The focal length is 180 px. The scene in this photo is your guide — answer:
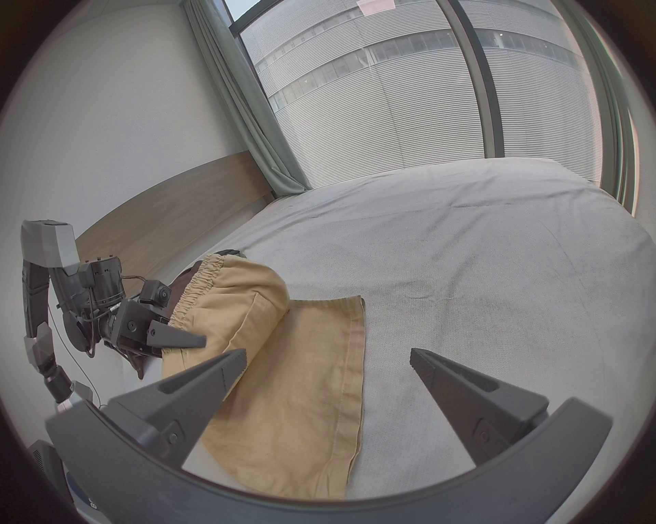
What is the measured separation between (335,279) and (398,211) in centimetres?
29.5

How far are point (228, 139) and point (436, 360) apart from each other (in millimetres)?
1625

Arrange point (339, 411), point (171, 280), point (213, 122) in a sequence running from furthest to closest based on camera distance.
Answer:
point (213, 122), point (171, 280), point (339, 411)

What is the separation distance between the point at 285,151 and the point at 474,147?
1.27m

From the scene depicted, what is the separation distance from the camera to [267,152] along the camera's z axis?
1.12m

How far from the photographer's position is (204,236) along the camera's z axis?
0.96 metres

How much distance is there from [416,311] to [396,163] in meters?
1.12

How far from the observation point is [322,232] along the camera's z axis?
53.6 centimetres

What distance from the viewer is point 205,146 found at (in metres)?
0.93

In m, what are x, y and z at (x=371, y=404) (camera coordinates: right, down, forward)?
(0.045, 0.145, 0.148)

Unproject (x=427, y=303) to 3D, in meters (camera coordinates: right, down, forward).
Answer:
(0.136, 0.055, 0.218)

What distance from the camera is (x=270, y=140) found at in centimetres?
108.2

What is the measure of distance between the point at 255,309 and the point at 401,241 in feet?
1.00

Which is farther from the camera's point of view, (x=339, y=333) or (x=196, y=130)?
(x=196, y=130)

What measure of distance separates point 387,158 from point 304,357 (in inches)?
47.60

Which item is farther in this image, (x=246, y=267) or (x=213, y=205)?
(x=213, y=205)

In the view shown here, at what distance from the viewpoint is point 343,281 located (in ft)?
1.04

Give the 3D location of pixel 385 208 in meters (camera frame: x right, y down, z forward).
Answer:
(0.181, -0.170, 0.522)

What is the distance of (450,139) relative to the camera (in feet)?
2.61

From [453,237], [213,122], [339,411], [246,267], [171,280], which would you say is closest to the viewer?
[339,411]

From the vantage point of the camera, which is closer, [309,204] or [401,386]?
[401,386]

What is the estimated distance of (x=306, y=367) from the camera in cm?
21.0

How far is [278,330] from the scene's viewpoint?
274mm
